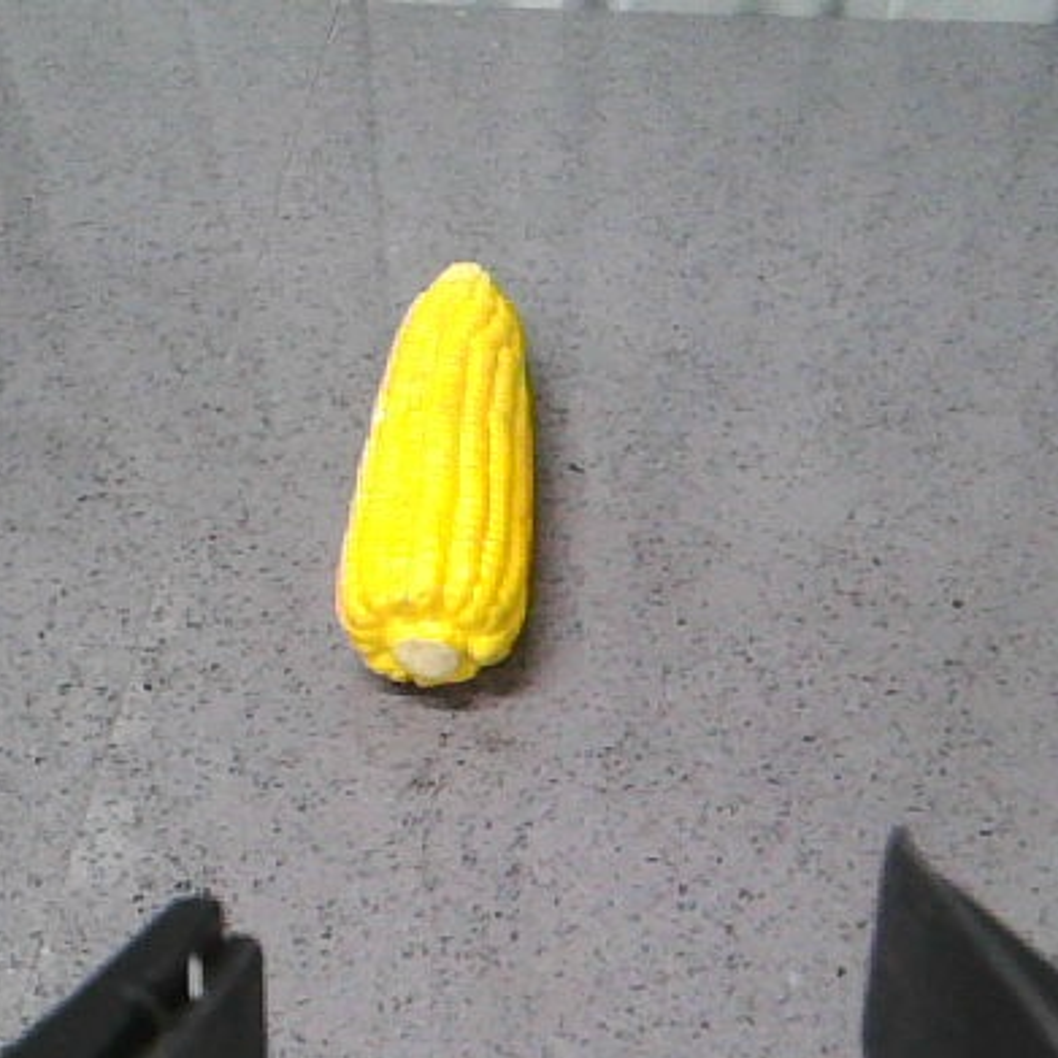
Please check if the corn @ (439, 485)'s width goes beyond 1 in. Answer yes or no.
Yes
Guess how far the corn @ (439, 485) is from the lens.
36.2 cm
